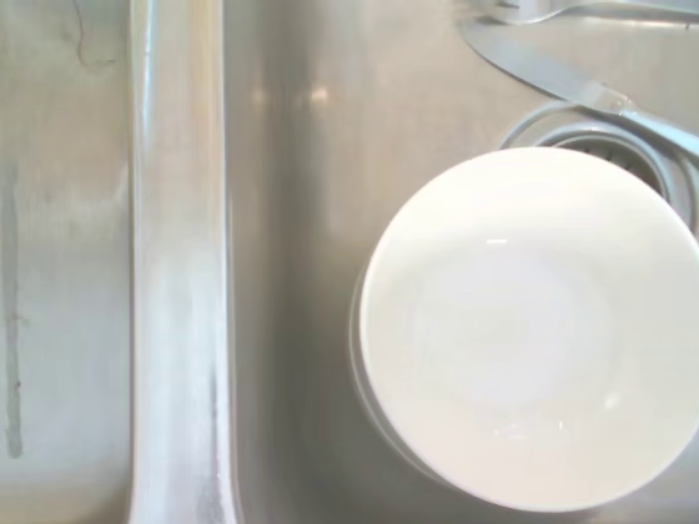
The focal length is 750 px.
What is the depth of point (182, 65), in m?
0.23
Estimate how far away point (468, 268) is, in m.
0.34
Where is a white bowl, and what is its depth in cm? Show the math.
Location: (534, 328)
Edge pixels: (533, 147), (533, 510)
Size in the image = 510 - 147 = 363 px
Physical size ~ 15.3 cm
Depth = focal length * physical size / size in the image = 750 * 15.3 / 363 = 31.6 cm
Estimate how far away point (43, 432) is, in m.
0.41
